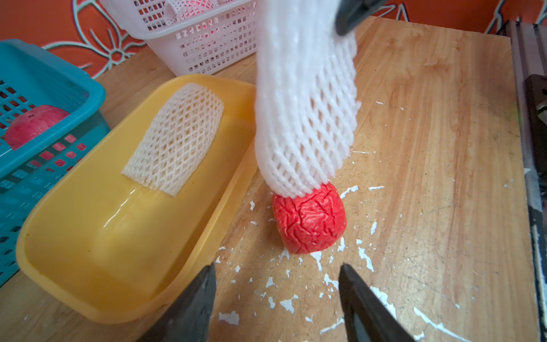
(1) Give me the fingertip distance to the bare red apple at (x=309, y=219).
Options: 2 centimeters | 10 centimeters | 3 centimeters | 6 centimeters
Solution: 6 centimeters
